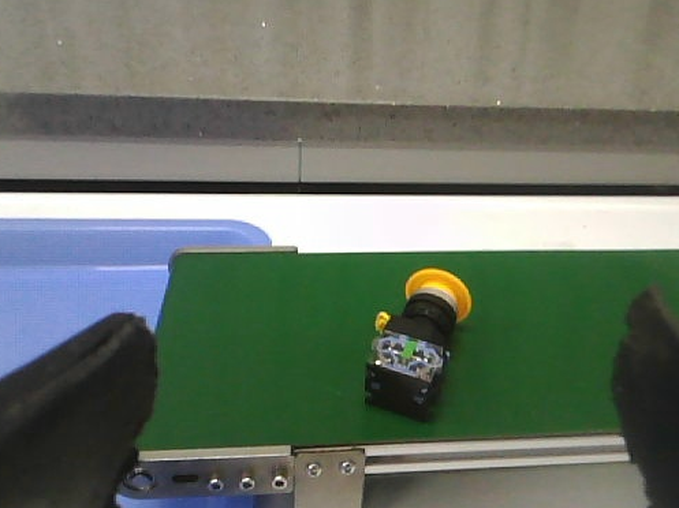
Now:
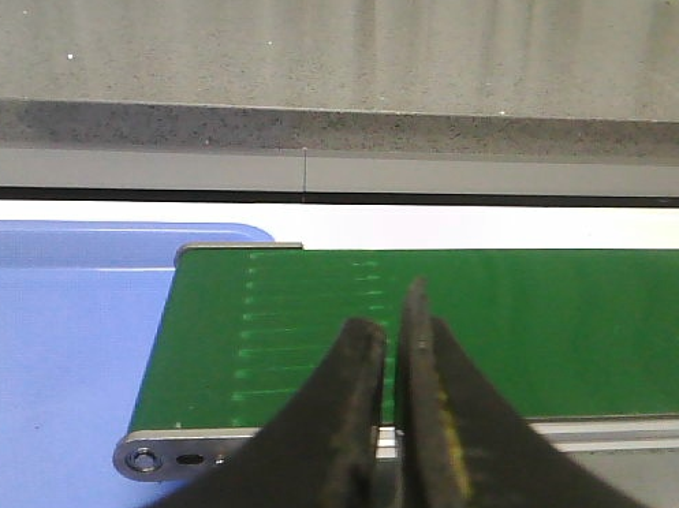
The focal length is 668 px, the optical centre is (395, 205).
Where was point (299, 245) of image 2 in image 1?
[294, 248]
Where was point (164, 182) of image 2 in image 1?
[158, 173]
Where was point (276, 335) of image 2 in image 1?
[269, 347]
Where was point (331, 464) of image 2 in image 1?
on the gripper
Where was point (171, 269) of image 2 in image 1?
[166, 271]
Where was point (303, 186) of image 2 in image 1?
[299, 176]
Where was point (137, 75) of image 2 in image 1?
[128, 64]
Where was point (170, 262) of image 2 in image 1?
[165, 262]
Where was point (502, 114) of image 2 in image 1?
[498, 103]
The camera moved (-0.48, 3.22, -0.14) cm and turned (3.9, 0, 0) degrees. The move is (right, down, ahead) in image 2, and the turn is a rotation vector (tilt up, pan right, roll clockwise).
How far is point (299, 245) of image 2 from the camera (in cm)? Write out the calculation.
In image 1: (294, 248)
Lens distortion: small
Corrected for the turn = (294, 248) rotated by (-3.9, 0, 0) degrees = (293, 294)
Shift in y = 294 - 245 = 49 px
Pixels from centre = 294 - 205 = 89 px
Depth = (focal length × move down - pixels from centre × move ahead) / shift = (668 × 3.22 - 89 × (-0.14)) / 49 = (2150.96 - (-12.46)) / 49 = 2163.42 / 49 = 44.2 cm
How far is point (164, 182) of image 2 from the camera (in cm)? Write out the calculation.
In image 1: (158, 173)
Lens distortion: small
Corrected for the turn = (158, 173) rotated by (-3.9, 0, 0) degrees = (158, 218)
Shift in y = 218 - 182 = 36 px
Pixels from centre = 218 - 205 = 13 px
Depth = (focal length × move down - pixels from centre × move ahead) / shift = (668 × 3.22 - 13 × (-0.14)) / 36 = (2150.96 - (-1.82)) / 36 = 2152.78 / 36 = 59.8 cm
